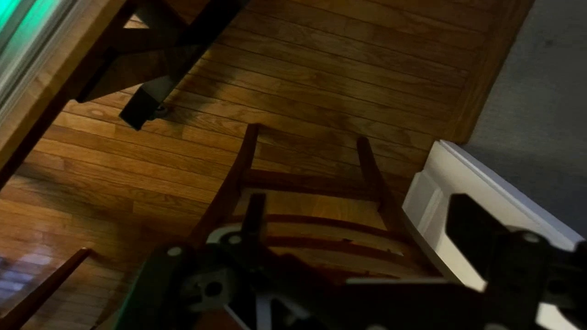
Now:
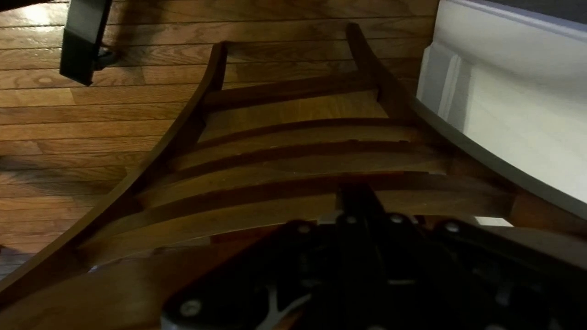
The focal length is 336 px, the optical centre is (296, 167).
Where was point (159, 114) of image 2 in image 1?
[183, 165]
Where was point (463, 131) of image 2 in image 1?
[435, 251]
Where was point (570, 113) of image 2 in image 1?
hidden
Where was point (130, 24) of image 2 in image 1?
[187, 91]
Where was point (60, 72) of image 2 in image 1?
[119, 114]
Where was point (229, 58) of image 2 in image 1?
[259, 138]
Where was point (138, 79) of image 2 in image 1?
[177, 133]
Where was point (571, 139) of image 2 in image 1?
hidden
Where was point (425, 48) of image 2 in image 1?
[416, 173]
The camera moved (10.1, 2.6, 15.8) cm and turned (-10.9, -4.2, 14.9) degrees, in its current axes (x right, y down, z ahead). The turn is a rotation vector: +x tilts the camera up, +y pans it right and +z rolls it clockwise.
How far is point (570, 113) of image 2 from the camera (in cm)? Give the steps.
In image 1: hidden, so can't triangulate
Depth ≈ 53.8 cm
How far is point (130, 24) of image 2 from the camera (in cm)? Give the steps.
In image 1: (187, 91)
Lens distortion: small
With the camera's turn undone = (187, 91) rotated by (10.9, 4.2, -14.9) degrees = (184, 53)
Disparity in x = 184 − 130 = 54 px
Pixels from centre = 184 − 296 = -112 px
Depth = (focal length × move right − pixels from centre × move ahead) ÷ disparity = (336 × 10.1 − (-112) × 15.8) ÷ 54 = (3393.6 − (-1769.6)) ÷ 54 = 5163.2 ÷ 54 = 95.6 cm
